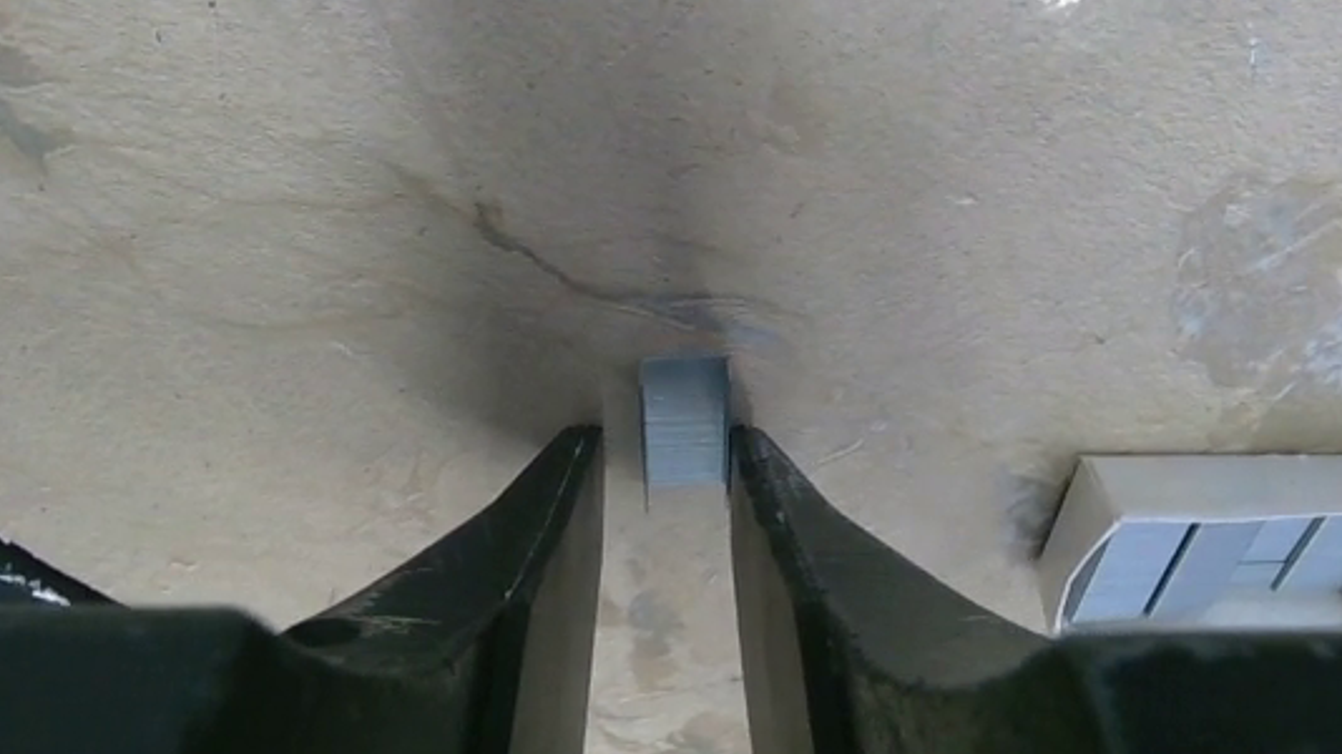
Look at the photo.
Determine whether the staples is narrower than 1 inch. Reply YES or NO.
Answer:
YES
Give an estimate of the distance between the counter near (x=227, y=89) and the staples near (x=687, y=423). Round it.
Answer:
3 inches
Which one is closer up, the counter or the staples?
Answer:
The counter
